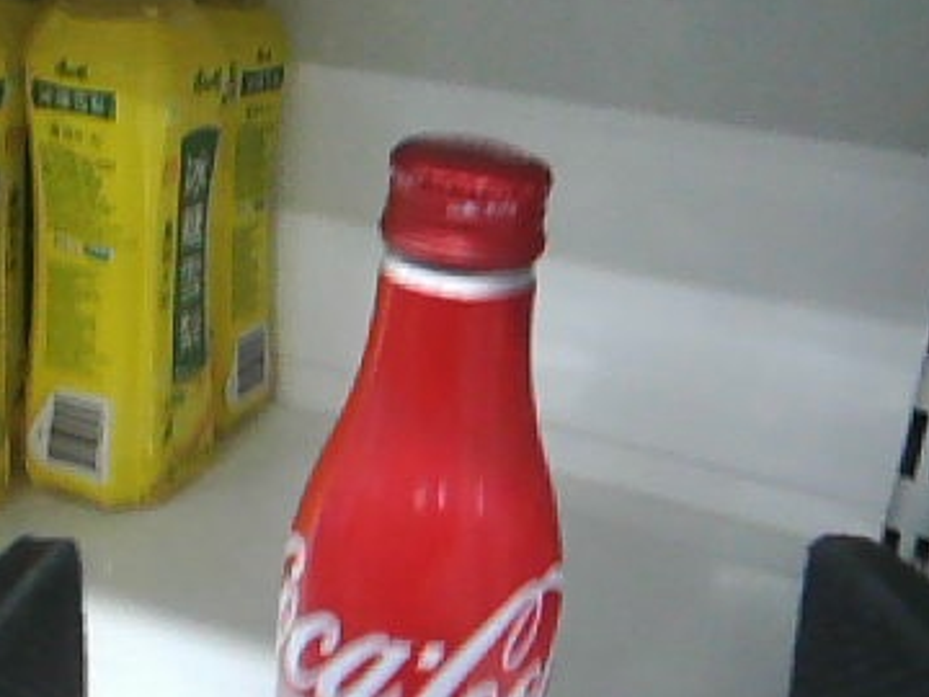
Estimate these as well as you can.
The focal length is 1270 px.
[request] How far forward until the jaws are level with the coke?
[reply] about 87 millimeters
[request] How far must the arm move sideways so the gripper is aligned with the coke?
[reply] left 4 millimeters
